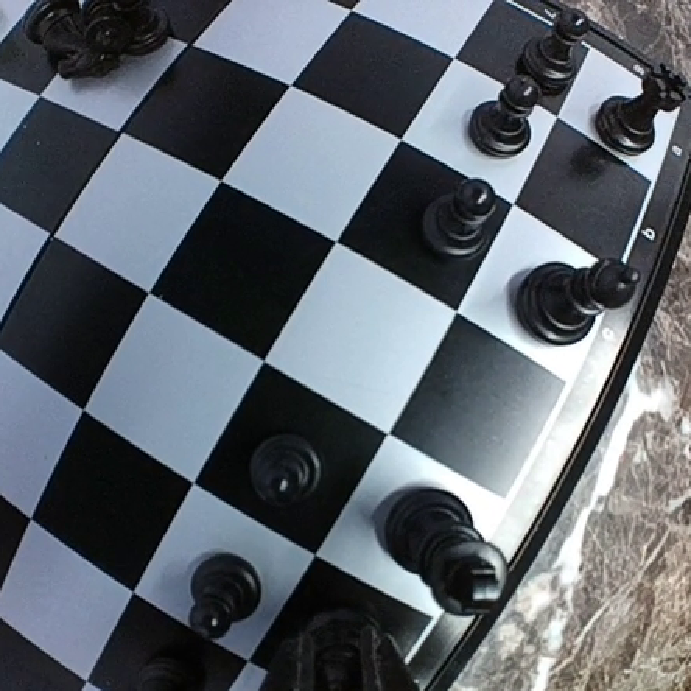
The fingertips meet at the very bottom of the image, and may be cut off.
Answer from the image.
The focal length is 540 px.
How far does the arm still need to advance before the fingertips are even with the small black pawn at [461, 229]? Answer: approximately 5.1 centimetres
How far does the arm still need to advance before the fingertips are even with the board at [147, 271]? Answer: approximately 5.5 centimetres
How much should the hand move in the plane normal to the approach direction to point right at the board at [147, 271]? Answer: 4.4 centimetres left, 6.1 centimetres up
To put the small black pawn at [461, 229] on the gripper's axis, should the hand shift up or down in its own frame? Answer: up
